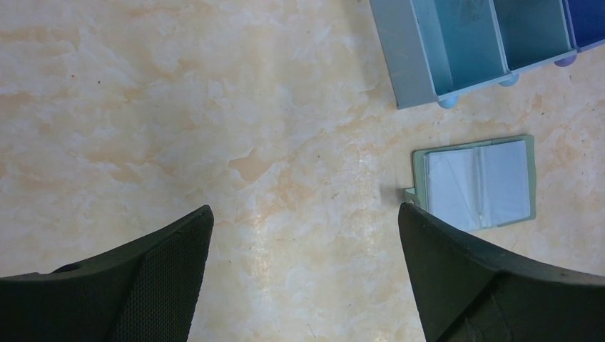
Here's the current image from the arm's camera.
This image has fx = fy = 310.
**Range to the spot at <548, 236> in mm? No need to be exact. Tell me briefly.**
Depth: 389 mm.

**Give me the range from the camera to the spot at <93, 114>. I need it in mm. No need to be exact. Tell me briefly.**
Somewhere near 271 mm.

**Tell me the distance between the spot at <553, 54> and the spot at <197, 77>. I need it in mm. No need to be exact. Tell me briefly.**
Somewhere around 342 mm.

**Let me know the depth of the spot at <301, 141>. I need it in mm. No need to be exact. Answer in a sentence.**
The depth is 312 mm.

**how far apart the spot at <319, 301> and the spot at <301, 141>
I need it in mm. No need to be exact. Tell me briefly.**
Around 172 mm, point to point.

